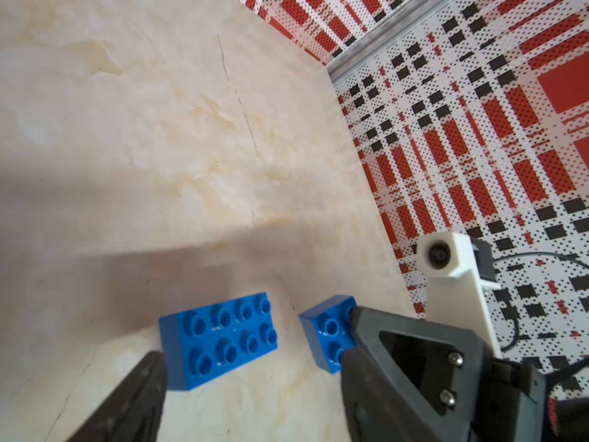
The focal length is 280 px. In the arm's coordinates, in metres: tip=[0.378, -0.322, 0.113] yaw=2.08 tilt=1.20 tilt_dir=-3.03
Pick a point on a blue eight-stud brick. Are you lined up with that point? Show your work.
Blue eight-stud brick: at (220, 339)
Where the gripper would land if lowered straight down: (172, 371)
Offset right in the image ≈ 0.023 m
Offset up in the image ≈ 0.015 m
Image right, in the arm's axes = (cos(yaw), sin(yaw)) = (cos(2.08), sin(2.08)) = (-0.487, 0.873)
Image up, in the arm's axes = (-sin(yaw), cos(yaw)) = (-0.873, -0.487)
Move = offset right * image right + offset up * image up = 0.023 * (-0.487, 0.873) + 0.015 * (-0.873, -0.487) = (-0.024, 0.013) m
Target = tip + move = (0.378, -0.322) + (-0.024, 0.013) = (0.354, -0.309) m
Length of the move = sqrt((-0.024)^2 + 0.013^2) = 0.027 m
Lined up (within 0.02 m)? 0.027 >= 0.02, so no
